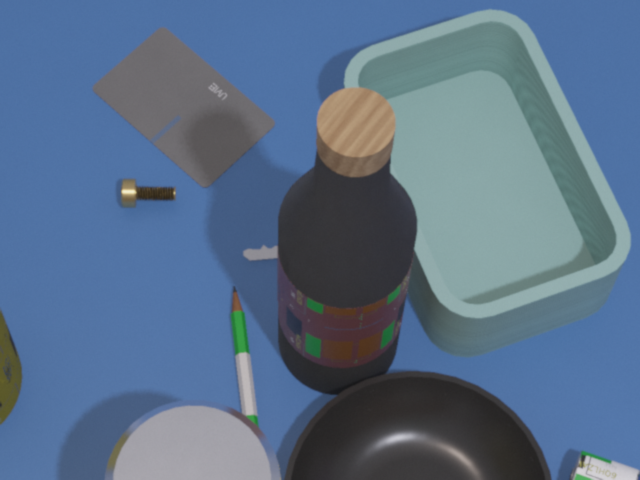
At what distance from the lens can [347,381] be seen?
33.41 inches

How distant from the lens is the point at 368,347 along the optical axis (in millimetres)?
812

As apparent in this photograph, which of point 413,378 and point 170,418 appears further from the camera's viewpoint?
point 413,378

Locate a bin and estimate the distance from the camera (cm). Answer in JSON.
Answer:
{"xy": [494, 184], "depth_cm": 91.2}

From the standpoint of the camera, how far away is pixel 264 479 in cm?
73.5

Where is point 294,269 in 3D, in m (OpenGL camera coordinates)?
(-0.011, -0.013, -0.749)

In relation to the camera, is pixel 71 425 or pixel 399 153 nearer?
pixel 71 425

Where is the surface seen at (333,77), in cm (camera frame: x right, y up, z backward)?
(0.7, 8.7, -93.9)

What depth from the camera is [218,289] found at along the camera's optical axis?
0.888m

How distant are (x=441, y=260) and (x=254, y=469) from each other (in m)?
0.200

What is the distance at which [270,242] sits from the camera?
89.9 cm

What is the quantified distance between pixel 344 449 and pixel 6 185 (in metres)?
0.226

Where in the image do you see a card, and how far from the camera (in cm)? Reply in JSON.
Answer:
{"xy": [184, 107], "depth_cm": 92.9}

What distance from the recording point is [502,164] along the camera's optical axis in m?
0.917

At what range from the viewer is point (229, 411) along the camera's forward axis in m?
0.748

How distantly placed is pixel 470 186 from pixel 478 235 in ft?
0.092

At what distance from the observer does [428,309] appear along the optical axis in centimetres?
85.5

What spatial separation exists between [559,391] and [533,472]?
55 mm

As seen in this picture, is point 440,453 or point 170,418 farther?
point 440,453
